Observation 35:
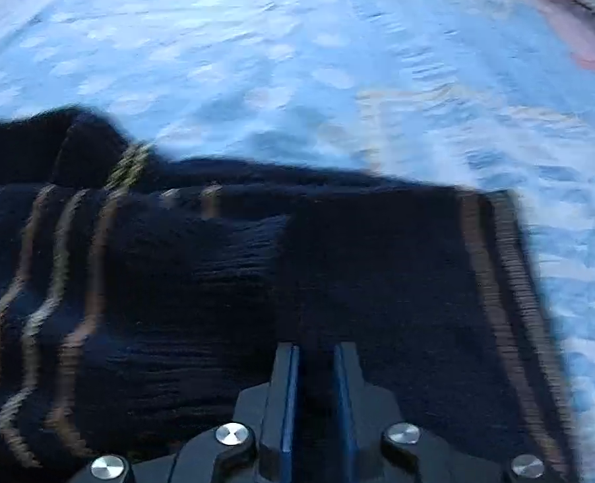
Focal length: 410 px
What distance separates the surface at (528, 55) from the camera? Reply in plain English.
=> Around 35.9 centimeters.
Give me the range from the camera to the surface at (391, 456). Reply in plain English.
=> 7.0 centimeters from the camera.
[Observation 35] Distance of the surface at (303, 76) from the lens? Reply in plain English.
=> Its depth is about 26.4 centimeters.
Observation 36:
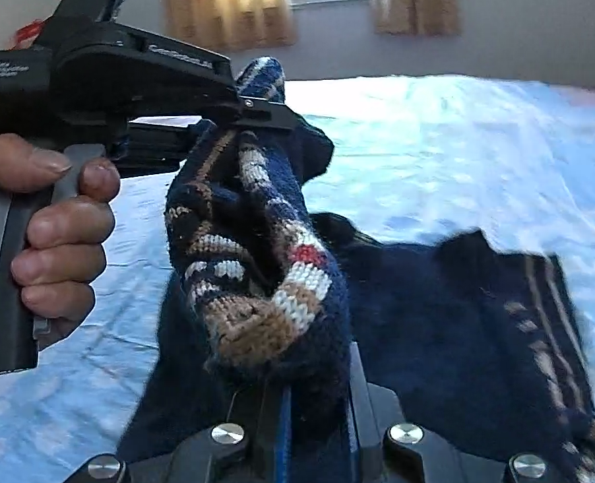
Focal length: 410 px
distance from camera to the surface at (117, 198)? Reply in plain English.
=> It's 52.9 centimeters away.
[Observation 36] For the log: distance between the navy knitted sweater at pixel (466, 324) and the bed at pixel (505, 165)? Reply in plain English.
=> Approximately 32.6 centimeters.
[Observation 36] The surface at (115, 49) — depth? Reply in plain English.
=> It's roughly 12.0 centimeters from the lens.
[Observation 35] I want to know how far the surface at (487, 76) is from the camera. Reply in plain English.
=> Maybe 30.4 centimeters.
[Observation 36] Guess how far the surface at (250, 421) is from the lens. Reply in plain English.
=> I'd say 8.2 centimeters.
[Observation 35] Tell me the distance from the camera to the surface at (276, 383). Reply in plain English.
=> Looks like 9.6 centimeters.
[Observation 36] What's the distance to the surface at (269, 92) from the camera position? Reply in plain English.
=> Approximately 20.4 centimeters.
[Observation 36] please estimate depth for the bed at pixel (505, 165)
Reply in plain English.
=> That's 47.9 centimeters.
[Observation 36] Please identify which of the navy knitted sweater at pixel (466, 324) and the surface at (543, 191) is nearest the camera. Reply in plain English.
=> The navy knitted sweater at pixel (466, 324), it seems.
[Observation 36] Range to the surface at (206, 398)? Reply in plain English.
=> Its depth is about 22.0 centimeters.
